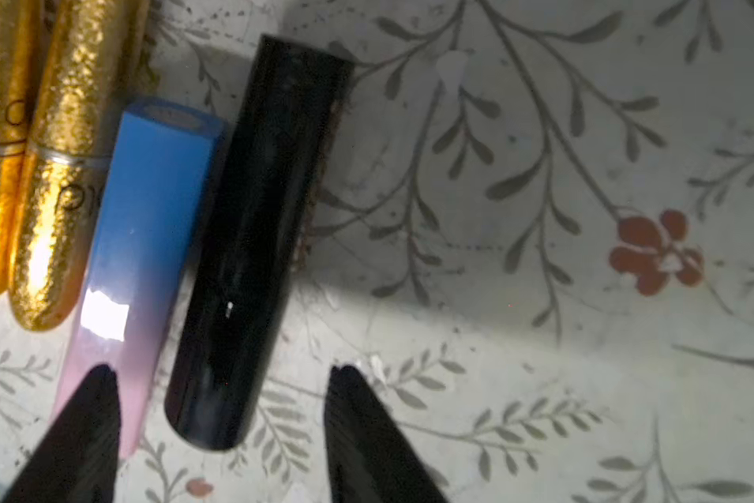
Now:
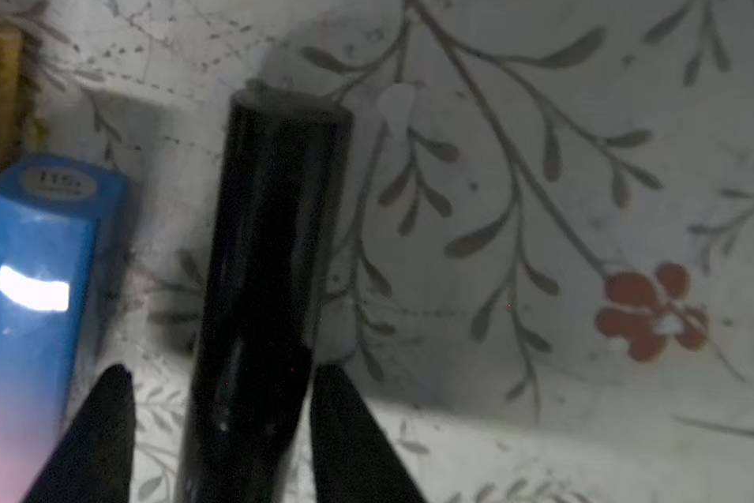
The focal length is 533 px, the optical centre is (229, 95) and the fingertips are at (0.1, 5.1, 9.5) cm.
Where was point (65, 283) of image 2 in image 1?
[186, 192]
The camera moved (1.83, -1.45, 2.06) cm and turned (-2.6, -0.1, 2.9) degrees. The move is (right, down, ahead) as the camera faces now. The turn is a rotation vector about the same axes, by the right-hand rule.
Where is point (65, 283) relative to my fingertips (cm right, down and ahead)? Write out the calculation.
Match in image 1: (186, 192)
Lens distortion: small
Corrected for the turn = (186, 192) rotated by (2.6, 0.1, -2.9) degrees = (192, 169)
Shift in x = 192 - 65 = 127 px
Pixels from centre = 192 - 229 = -37 px
Depth = (focal length * move right - pixels from centre * move ahead) / shift = (533 * 1.83 - (-37) * 2.06) / 127 = (975.39 - (-76.22)) / 127 = 1051.61 / 127 = 8.3 cm
Right of the camera: about -2.5 cm
Down from the camera: about 2.7 cm
Offset = (right, down, depth) - fingertips = (-2.5, 2.7, 8.3) - (0.1, 5.1, 9.5) = (-2.6, -2.4, -1.2) cm
Between the fingers? no
